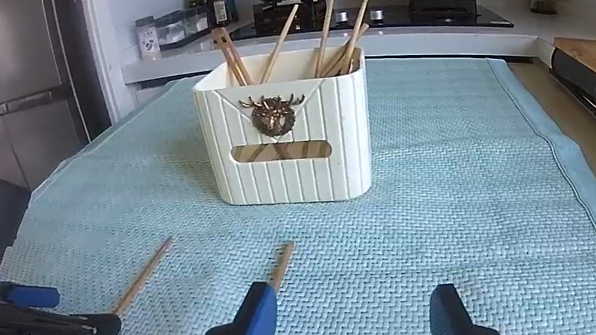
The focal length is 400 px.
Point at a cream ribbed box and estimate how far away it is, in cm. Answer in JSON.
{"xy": [330, 116], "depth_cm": 34.7}
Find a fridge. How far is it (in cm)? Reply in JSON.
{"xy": [39, 110], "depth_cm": 94.5}
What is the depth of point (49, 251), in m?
0.354
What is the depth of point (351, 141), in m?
0.364
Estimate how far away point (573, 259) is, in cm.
29.1
